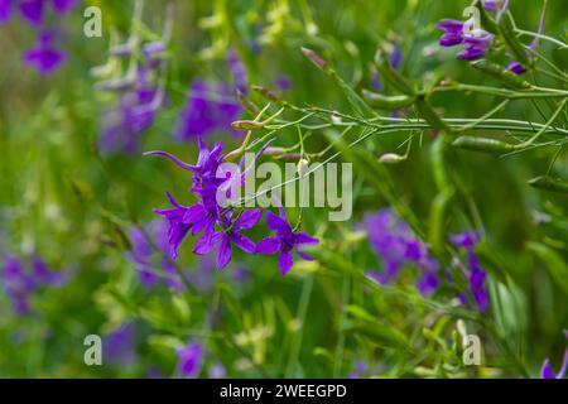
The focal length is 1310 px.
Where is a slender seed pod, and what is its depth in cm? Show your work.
Location: (501, 73)
Edge pixels: (473, 61), (530, 87)
Size in pixels = √((530 - 473)² + (87 - 61)²) = 63 px
Actual size ≈ 1.4 cm
Distance from the camera = focal length × actual size / size in pixels = 1310 × 1.4 / 63 = 29.1 cm
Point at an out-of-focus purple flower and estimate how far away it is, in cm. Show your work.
Location: (399, 250)
Edge pixels: (367, 215), (434, 289)
Size in pixels = √((434 - 367)² + (289 - 215)²) = 100 px
Actual size ≈ 3.5 cm
Distance from the camera = focal length × actual size / size in pixels = 1310 × 3.5 / 100 = 45.9 cm
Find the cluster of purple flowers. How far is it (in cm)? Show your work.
Location: (225, 219)
Edge pixels: (148, 153), (311, 258)
Size in pixels = √((311 - 148)² + (258 - 153)²) = 194 px
Actual size ≈ 4.6 cm
Distance from the camera = focal length × actual size / size in pixels = 1310 × 4.6 / 194 = 31.1 cm
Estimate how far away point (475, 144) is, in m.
0.308
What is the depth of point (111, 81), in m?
0.501
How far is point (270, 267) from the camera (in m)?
0.535
